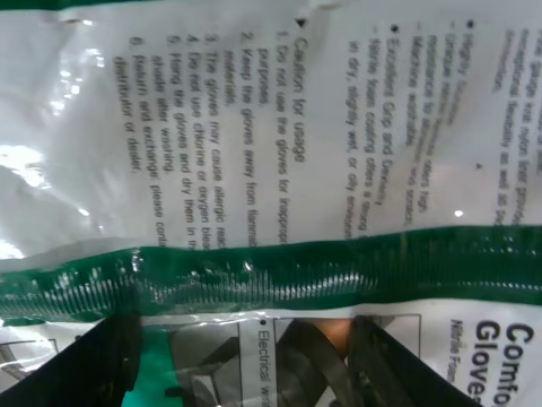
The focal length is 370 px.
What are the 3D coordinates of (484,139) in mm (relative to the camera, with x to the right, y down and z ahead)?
(47, -14, 86)

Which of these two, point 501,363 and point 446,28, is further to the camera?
point 501,363

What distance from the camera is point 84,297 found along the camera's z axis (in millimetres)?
84

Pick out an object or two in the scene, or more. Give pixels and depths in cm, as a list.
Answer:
- glove packet (45,147): 7.5 cm

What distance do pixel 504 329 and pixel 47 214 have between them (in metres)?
0.118

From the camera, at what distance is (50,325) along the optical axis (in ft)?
0.282

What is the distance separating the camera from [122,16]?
6.9 centimetres

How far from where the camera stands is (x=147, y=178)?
0.078m

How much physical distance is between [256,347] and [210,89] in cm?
6.4

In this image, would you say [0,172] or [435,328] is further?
[435,328]

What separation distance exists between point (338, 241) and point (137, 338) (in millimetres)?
56

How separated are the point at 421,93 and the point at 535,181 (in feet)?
0.118

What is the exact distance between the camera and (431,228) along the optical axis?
91 mm

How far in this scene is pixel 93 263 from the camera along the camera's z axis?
0.272 ft

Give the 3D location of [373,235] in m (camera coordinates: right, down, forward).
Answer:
(0.024, 0.008, 0.090)

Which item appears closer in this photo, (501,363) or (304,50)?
(304,50)

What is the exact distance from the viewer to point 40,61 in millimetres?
70

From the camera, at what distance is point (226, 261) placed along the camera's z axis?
86 mm
